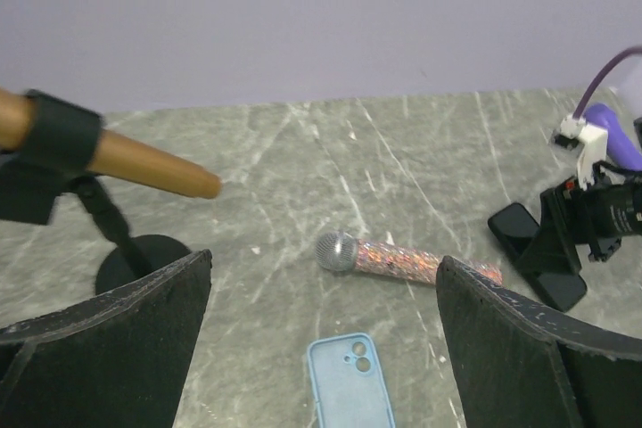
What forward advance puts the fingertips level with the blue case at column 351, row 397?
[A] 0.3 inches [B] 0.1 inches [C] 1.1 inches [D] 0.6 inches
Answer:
C
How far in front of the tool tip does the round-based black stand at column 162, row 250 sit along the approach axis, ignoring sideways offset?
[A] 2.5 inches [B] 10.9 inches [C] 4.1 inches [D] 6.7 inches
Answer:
D
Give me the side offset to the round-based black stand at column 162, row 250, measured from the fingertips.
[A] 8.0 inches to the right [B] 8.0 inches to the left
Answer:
B
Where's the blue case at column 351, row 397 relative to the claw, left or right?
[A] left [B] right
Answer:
B
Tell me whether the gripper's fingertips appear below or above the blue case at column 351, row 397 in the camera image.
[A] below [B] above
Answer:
B
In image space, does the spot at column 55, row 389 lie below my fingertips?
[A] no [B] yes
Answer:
B
